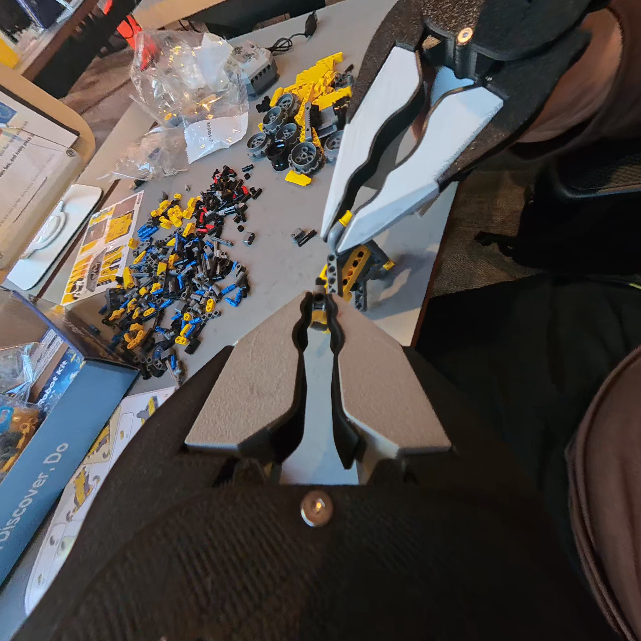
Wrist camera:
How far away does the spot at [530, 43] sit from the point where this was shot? 0.112m, roughly.
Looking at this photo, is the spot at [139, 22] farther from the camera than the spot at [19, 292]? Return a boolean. True
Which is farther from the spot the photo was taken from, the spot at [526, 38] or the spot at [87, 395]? Probably the spot at [87, 395].
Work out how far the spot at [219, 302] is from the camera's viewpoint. Around 0.296m.
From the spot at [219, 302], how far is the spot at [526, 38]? Roughly 0.287m in a straight line.
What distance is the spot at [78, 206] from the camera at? Its depth is about 0.514m.
